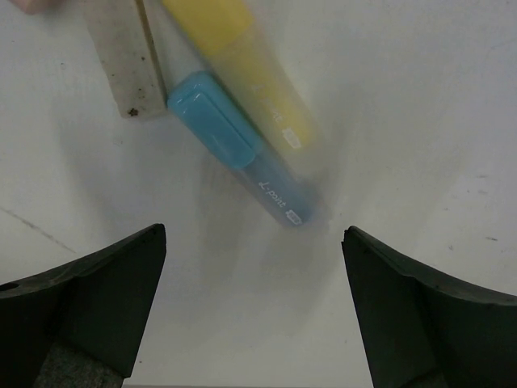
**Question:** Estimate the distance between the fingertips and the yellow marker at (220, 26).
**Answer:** My estimate: 87mm.

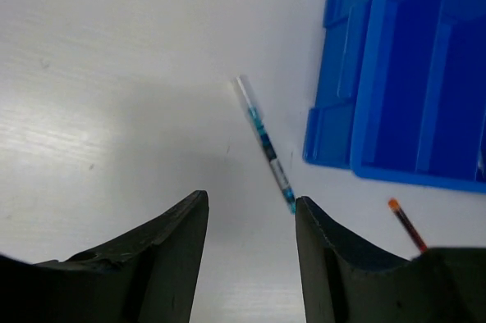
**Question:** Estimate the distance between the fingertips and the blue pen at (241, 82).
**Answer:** My estimate: 167mm.

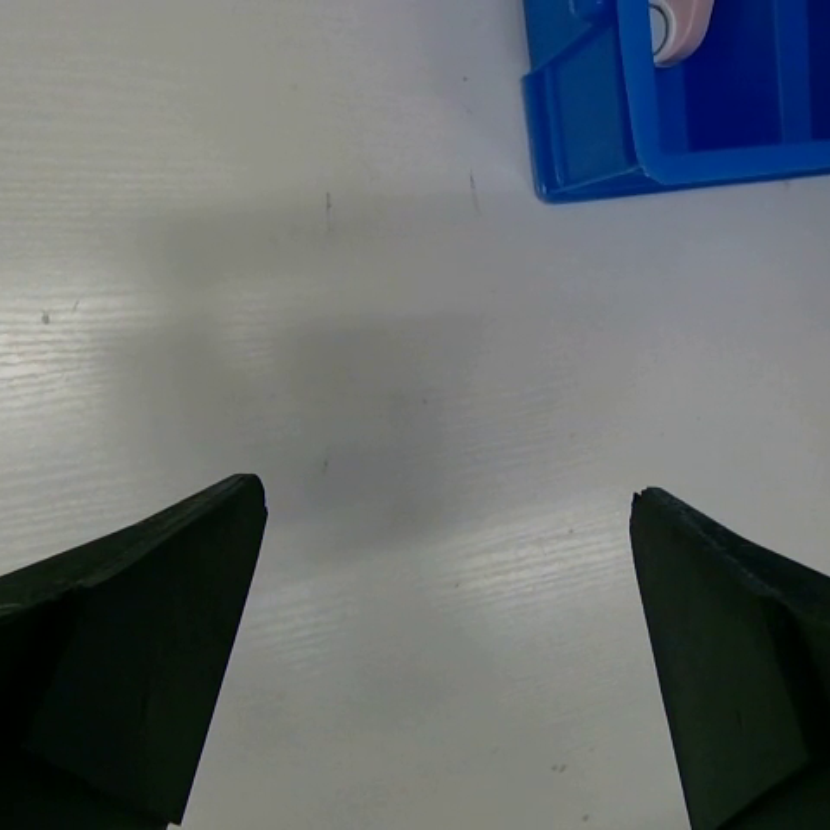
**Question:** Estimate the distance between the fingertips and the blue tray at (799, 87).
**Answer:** My estimate: 309mm.

